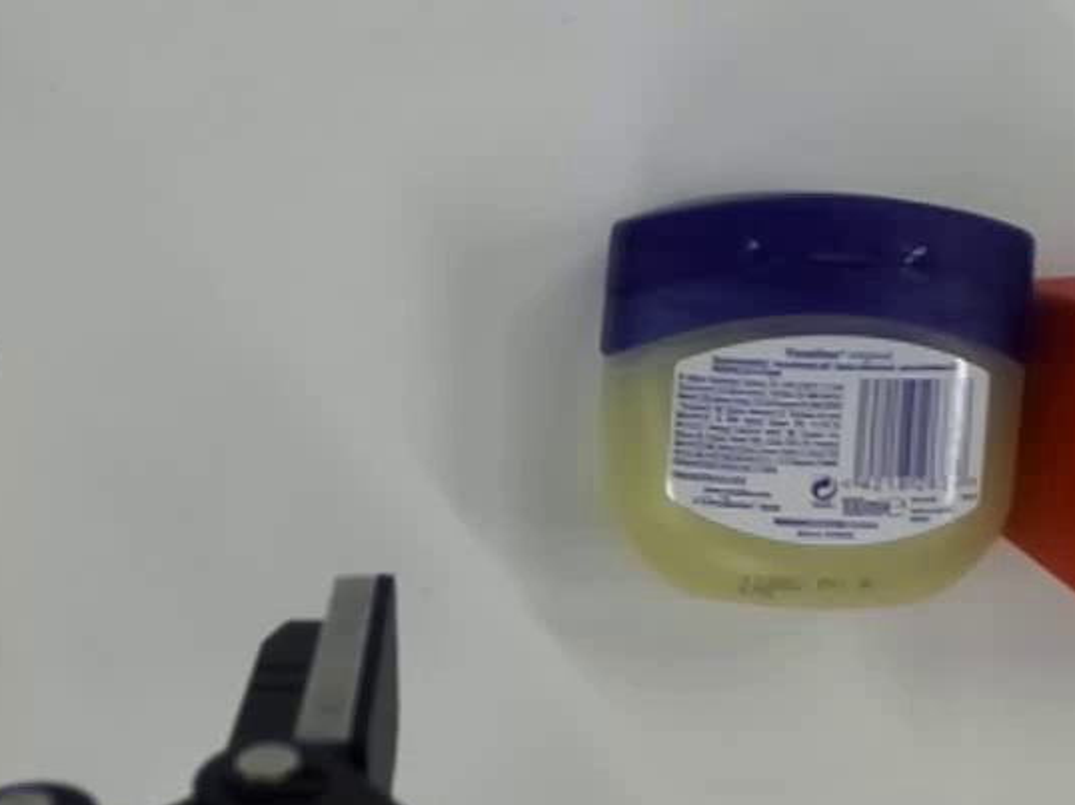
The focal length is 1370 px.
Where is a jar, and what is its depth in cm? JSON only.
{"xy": [810, 312], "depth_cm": 21.6}
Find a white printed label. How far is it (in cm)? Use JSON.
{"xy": [828, 422], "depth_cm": 21.9}
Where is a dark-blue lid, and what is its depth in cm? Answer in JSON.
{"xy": [748, 256], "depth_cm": 21.6}
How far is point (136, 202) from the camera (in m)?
0.26
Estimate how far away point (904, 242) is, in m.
0.21
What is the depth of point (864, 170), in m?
0.25
